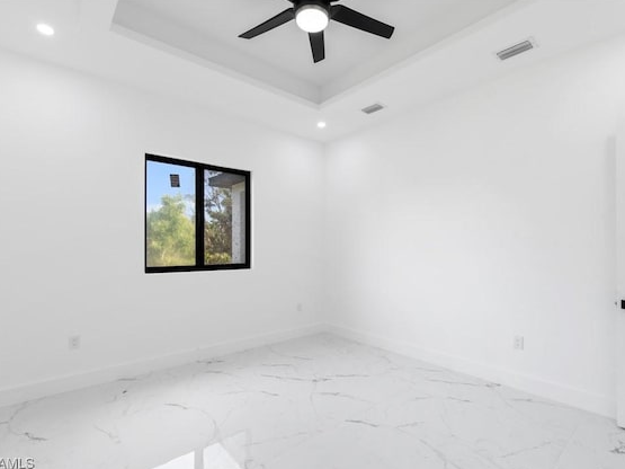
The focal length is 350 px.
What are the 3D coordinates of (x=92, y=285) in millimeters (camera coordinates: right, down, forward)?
(-1900, 444, 3028)

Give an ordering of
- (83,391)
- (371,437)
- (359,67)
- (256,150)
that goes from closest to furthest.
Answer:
(371,437) → (83,391) → (359,67) → (256,150)

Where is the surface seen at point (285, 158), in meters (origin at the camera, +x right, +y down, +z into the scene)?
(-0.34, -0.97, 4.45)

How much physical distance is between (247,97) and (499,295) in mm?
3023

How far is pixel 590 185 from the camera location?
255 centimetres

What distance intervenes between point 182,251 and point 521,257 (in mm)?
3232

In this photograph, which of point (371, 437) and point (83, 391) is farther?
point (83, 391)

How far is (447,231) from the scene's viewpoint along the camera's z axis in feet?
11.3

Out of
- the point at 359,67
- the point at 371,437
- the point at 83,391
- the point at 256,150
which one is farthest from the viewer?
the point at 256,150

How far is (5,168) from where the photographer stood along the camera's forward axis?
2.67m

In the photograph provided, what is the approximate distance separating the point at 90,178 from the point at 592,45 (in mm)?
4129

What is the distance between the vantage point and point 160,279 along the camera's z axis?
135 inches

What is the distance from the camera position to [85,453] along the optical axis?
2029 mm

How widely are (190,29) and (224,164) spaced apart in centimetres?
135

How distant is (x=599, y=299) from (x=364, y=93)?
8.48 feet

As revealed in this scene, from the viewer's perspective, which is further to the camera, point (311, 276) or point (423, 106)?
point (311, 276)

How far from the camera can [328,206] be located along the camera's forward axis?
15.7 ft

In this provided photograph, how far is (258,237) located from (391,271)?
1611 millimetres

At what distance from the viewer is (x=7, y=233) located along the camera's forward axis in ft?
8.75

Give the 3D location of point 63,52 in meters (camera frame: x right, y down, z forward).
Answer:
(-1.93, -1.41, 2.72)

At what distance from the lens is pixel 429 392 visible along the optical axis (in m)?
2.83

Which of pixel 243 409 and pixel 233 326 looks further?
pixel 233 326

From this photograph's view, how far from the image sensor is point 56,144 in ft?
9.46
